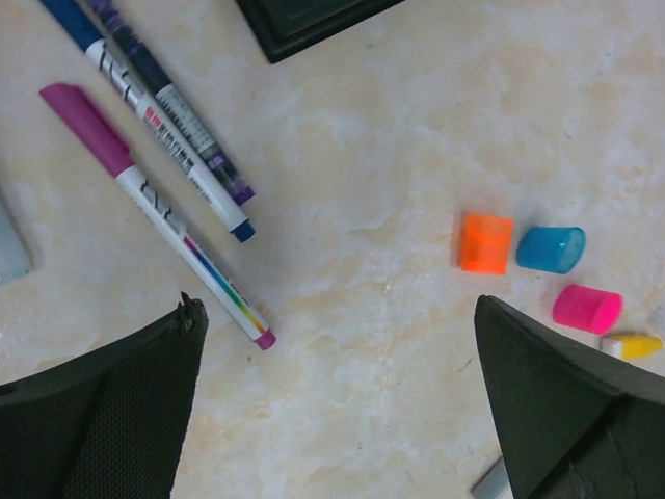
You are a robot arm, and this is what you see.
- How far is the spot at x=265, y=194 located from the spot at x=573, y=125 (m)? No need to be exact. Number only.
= 0.18
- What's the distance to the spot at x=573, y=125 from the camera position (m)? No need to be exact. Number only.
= 0.26
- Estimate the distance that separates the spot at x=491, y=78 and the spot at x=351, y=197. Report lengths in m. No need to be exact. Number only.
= 0.10
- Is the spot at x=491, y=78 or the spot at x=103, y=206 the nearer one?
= spot at x=103, y=206
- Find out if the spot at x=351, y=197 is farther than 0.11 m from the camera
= yes
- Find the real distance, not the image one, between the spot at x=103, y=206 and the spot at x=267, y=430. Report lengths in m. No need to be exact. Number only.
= 0.13
